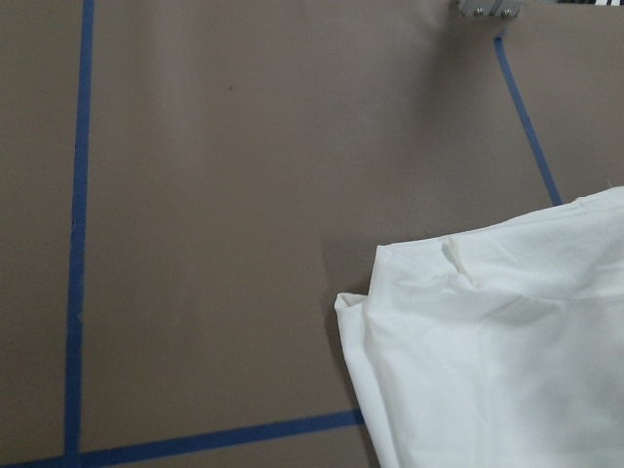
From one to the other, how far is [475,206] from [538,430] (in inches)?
7.04

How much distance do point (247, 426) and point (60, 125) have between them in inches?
10.79

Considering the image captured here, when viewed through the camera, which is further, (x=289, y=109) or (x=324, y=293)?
(x=289, y=109)

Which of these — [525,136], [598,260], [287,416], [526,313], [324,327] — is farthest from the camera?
[525,136]

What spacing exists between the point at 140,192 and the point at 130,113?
75mm

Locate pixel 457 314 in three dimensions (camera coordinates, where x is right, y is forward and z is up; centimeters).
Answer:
(11.0, 34.4, -5.9)

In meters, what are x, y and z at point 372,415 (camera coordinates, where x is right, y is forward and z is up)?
(0.041, 0.305, -0.121)

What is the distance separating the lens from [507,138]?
0.424 meters

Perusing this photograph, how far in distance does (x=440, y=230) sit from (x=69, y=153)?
0.991 feet

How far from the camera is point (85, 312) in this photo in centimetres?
31.0

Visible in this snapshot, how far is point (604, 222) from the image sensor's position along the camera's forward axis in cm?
40.0

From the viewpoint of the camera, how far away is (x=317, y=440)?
0.299m

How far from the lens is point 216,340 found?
31.5 cm

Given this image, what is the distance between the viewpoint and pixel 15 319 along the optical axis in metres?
0.302

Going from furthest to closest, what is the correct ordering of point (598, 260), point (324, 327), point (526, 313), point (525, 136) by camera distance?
point (525, 136) > point (598, 260) > point (526, 313) > point (324, 327)

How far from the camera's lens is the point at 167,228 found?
342 millimetres

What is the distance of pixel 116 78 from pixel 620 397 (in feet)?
1.558

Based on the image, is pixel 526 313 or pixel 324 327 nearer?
pixel 324 327

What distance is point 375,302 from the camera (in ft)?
1.108

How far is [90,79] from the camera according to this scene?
15.06 inches

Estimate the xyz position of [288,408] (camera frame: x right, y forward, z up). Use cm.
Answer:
(-1.6, 30.4, -11.5)

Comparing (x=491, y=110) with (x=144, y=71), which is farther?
(x=491, y=110)

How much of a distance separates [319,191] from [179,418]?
7.75 inches
